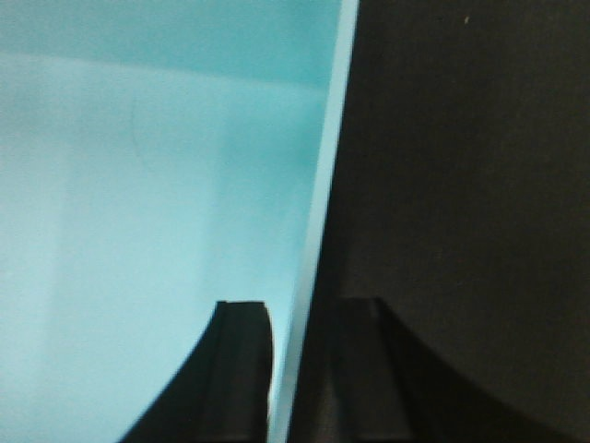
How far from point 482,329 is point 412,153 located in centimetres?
9.0

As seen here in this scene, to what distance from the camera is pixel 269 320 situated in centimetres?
10.1

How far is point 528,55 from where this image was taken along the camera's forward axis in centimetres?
22.1

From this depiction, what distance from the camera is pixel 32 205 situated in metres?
0.217

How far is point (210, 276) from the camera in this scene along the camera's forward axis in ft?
0.694

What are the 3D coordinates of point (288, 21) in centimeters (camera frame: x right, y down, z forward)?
(-0.3, -7.1, 17.4)

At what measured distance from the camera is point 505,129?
8.67 inches

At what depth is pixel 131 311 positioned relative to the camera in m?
0.212

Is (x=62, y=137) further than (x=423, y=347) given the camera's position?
Yes

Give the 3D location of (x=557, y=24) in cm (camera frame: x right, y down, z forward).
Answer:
(12.7, -8.9, 22.1)

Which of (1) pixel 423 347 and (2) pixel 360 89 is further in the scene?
(2) pixel 360 89

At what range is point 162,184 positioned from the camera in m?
0.213

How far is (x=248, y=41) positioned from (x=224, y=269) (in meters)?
0.102

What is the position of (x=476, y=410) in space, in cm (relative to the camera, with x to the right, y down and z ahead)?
(2.7, 3.0, 6.9)

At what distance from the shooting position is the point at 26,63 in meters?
0.222

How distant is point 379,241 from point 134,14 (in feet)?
0.492

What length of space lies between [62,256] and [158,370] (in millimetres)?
70

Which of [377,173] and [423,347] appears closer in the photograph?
[423,347]

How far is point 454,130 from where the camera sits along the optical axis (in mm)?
224

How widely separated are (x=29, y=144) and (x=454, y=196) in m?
0.205

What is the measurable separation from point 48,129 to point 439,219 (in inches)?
7.59
